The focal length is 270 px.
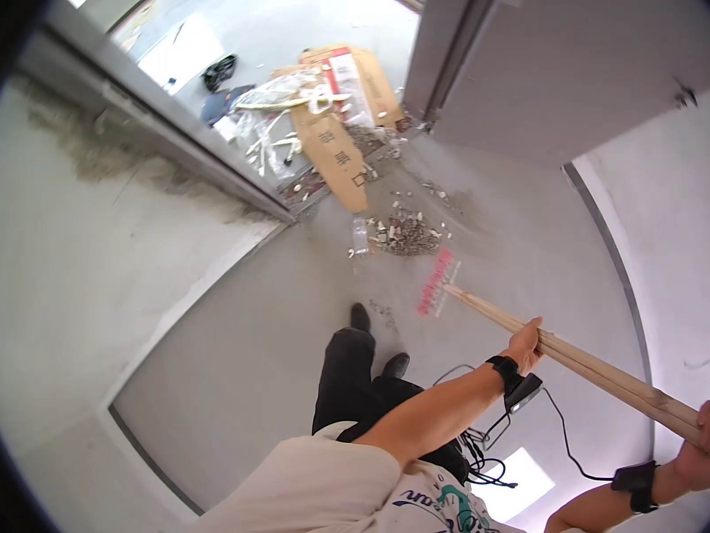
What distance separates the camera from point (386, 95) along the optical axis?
1.264 m

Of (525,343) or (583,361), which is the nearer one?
(583,361)

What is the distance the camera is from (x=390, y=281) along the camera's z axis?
1251mm

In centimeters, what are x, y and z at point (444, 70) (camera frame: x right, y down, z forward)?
(32.5, -75.5, 81.1)

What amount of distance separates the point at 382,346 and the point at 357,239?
52.4 cm

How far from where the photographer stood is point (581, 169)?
1.068 metres

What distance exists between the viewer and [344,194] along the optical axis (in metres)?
1.260

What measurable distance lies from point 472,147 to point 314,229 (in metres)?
0.887

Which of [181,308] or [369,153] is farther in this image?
[369,153]

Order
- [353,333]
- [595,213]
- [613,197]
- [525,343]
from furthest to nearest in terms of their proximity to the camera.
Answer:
[595,213]
[613,197]
[353,333]
[525,343]

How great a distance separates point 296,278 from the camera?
1282 mm

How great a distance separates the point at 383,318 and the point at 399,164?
2.463 feet

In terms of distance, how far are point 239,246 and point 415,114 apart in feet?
3.489

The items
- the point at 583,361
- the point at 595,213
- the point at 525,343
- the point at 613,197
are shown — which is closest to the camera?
the point at 583,361

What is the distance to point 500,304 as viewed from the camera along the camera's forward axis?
136.1 cm

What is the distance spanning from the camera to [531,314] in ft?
4.567

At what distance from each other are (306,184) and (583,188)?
1.592m

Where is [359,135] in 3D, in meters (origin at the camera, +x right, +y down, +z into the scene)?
(0.014, -0.647, 1.252)

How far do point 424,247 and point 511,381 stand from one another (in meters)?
0.954

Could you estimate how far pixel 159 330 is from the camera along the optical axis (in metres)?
1.115

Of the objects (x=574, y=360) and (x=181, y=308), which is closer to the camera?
(x=574, y=360)

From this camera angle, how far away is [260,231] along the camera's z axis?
1.108m

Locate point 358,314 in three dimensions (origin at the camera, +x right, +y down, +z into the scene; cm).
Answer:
(1.5, 21.4, 122.2)
